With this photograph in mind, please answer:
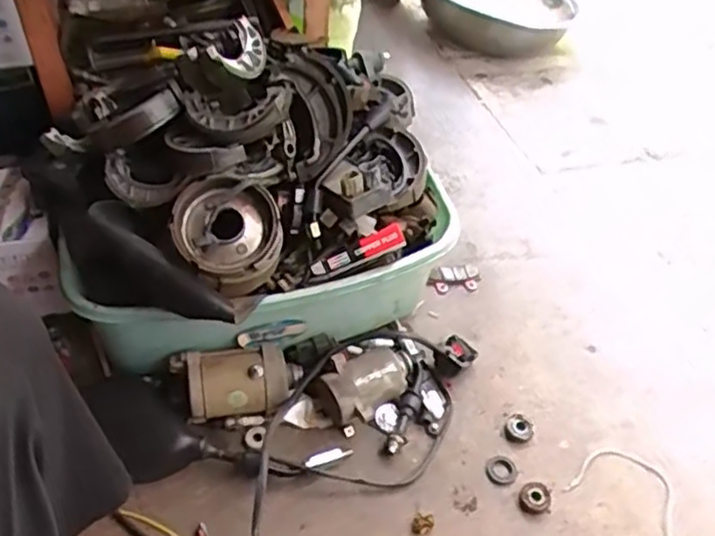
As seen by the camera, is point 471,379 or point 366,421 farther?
point 471,379

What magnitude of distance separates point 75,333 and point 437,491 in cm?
46.0

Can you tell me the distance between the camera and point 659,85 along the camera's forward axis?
50.79 inches

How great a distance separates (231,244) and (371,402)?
0.241m

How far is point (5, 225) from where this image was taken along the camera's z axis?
2.453 feet

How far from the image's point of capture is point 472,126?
46.42 inches

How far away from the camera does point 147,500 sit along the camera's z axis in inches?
28.14

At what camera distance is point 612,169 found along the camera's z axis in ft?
3.840

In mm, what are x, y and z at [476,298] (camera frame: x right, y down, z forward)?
(158, 41, 924)

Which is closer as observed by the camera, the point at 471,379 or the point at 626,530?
the point at 626,530

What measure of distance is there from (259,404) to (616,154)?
0.789m

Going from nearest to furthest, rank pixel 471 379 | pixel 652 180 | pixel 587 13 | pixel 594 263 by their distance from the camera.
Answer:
pixel 471 379
pixel 594 263
pixel 652 180
pixel 587 13

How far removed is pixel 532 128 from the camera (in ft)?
3.966

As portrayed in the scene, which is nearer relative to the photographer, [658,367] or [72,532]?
[72,532]

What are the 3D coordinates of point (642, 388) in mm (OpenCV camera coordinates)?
(348, 147, 854)

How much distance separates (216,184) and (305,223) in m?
0.100

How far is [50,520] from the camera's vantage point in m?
0.331

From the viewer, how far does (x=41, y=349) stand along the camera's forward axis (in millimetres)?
361

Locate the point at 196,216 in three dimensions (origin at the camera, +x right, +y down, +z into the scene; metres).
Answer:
(-0.152, -0.049, 0.650)

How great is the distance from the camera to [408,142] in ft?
2.572

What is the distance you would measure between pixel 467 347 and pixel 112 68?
609 mm

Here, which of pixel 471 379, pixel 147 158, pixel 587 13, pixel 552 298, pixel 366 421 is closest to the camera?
pixel 147 158

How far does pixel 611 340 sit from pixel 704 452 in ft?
0.548
